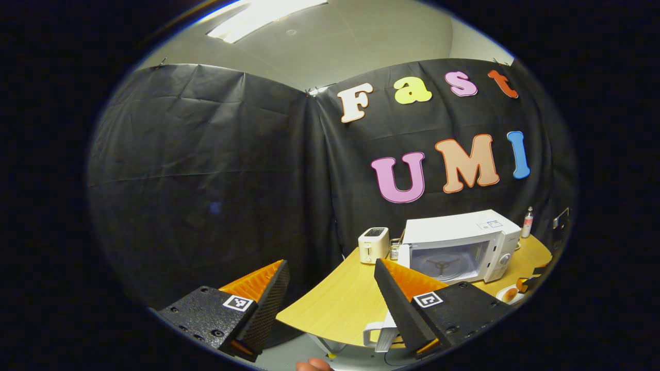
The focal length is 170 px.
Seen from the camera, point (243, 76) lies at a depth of 24.9 inches.
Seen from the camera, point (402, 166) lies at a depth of 32.2 inches.
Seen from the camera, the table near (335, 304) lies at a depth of 16.7 inches.
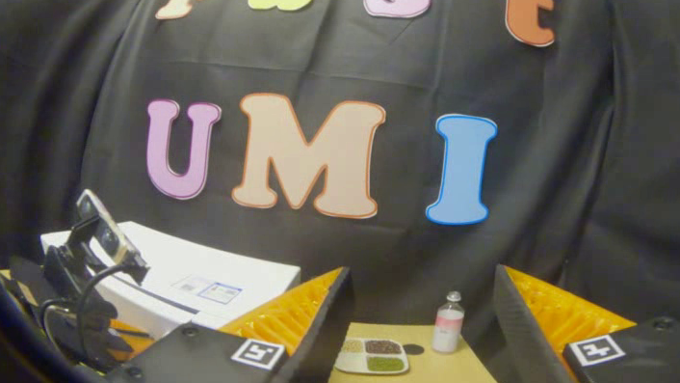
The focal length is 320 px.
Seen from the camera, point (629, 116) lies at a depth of 20.3 inches.
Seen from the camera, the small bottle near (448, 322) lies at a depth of 24.5 inches.
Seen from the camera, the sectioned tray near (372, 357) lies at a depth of 24.3 inches.
